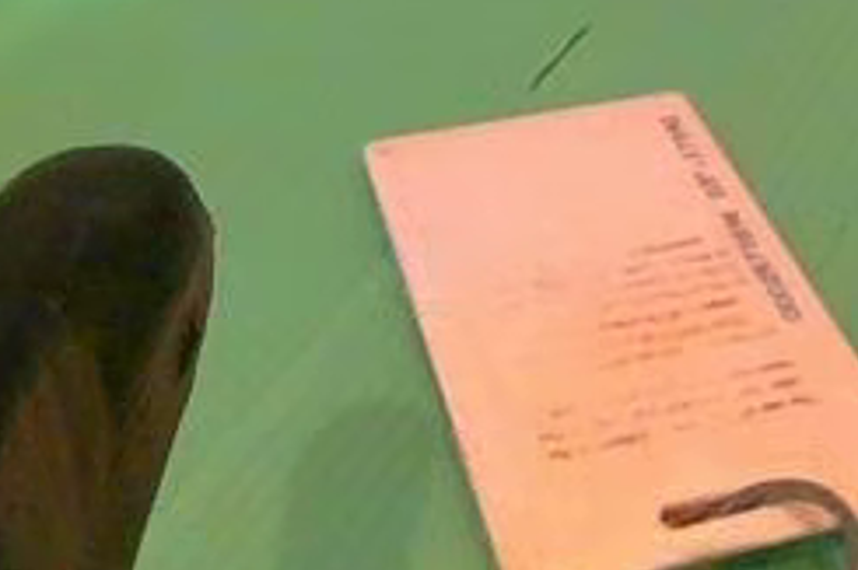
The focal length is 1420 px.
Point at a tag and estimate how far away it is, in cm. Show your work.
Position in the image: (632, 340)
Edge pixels: (442, 391), (802, 275)
Span in the image = √((802 - 442)² + (391 - 275)²) = 378 px
Real span ≈ 5.3 cm
Distance from the camera = focal length · real span / span in the image = 1420 · 5.3 / 378 = 19.9 cm
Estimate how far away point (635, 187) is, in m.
0.211
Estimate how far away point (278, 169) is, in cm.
22.4
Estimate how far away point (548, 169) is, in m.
0.214
